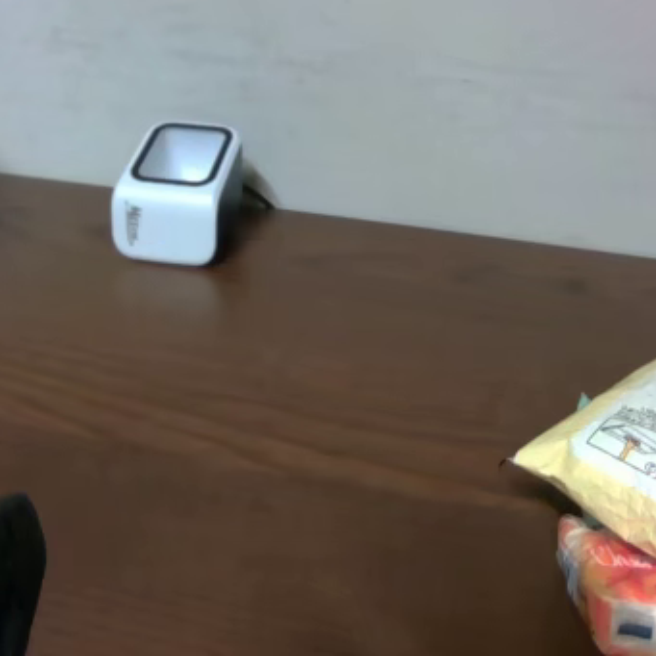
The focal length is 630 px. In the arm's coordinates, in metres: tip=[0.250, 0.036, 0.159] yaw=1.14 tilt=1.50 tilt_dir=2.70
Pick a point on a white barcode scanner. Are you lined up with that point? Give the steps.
White barcode scanner: at (177, 195)
Spot straight below the gripper: below the picture
Offset right in the picture: about -0.129 m
Offset up in the picture: about 0.410 m
Picture right, in the arm's axes = (cos(yaw), sin(yaw)) = (cos(1.14), sin(1.14)) = (0.418, 0.909)
Picture up, in the arm's axes = (-sin(yaw), cos(yaw)) = (-0.909, 0.418)
Move = offset right * picture right + offset up * picture up = -0.129 * (0.418, 0.909) + 0.410 * (-0.909, 0.418) = (-0.427, 0.054) m
New position = tip + move = (0.250, 0.036) + (-0.427, 0.054) = (-0.177, 0.090) m
Length of the move = sqrt((-0.427)^2 + 0.054^2) = 0.430 m
Lined up (within 0.02 m)? 0.430 >= 0.02, so no
